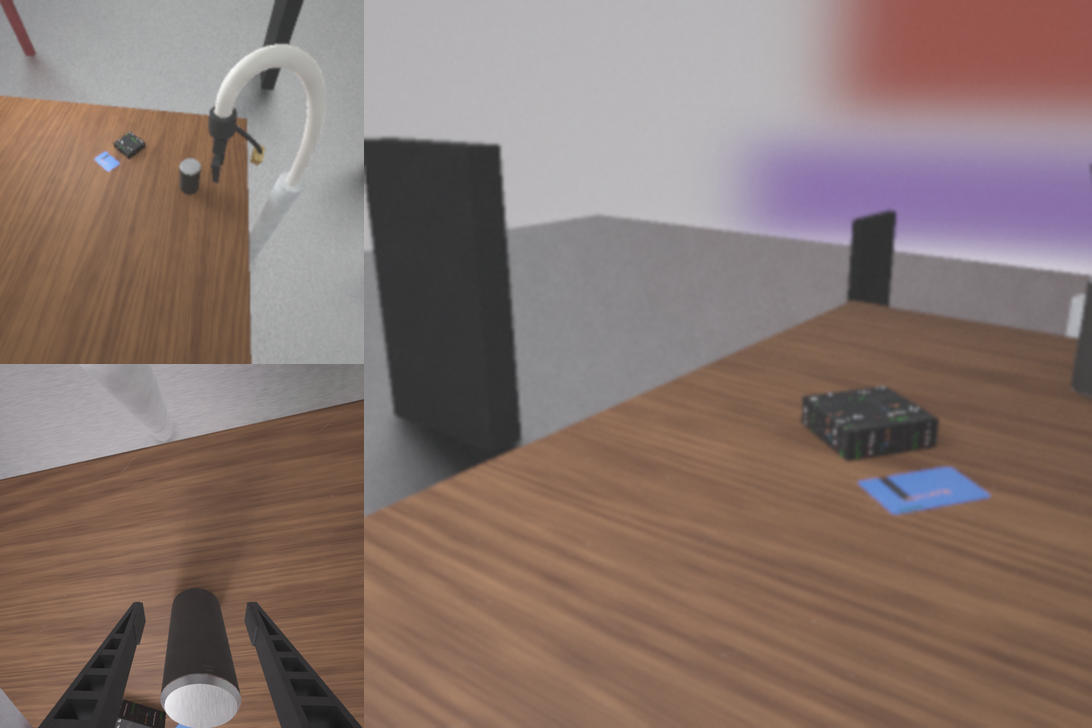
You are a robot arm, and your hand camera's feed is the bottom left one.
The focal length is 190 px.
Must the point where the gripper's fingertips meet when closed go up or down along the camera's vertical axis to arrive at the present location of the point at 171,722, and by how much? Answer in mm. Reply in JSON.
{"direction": "down", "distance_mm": 302}

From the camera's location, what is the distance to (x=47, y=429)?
31.34 inches

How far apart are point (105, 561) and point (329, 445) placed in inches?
10.93

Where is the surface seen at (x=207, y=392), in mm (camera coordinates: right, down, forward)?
(99, -592, 730)

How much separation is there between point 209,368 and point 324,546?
81.7 cm

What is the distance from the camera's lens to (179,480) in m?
0.204

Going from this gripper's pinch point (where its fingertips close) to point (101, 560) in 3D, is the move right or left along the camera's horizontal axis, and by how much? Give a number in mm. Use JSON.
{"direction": "left", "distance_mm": 111}

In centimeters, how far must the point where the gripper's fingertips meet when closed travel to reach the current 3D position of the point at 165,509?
12.6

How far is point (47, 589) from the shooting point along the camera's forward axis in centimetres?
26.3

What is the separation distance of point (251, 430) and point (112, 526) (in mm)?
179

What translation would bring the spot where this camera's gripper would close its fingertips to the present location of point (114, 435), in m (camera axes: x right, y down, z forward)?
(-0.294, -0.510, 0.668)

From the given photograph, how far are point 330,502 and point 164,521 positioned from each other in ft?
0.605

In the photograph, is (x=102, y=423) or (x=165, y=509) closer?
(x=165, y=509)

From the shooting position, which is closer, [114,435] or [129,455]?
[129,455]

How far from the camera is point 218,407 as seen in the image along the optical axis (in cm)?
74.6

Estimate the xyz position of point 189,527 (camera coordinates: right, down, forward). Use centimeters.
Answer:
(0.9, -2.3, 22.2)

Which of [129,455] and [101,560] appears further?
[101,560]

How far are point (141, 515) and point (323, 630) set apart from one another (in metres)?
0.301

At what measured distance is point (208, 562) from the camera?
239mm

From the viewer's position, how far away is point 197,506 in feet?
0.700

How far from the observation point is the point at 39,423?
0.790 meters

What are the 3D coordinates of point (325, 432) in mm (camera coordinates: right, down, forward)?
(138, -109, 183)

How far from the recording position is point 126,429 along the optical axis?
78.7 cm

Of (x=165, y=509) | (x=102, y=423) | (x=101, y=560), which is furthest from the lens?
(x=102, y=423)

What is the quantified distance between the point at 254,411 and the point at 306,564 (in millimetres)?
766

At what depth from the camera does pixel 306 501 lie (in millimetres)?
207

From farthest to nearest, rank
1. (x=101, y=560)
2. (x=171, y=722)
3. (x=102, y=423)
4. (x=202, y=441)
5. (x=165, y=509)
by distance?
(x=102, y=423), (x=171, y=722), (x=101, y=560), (x=165, y=509), (x=202, y=441)
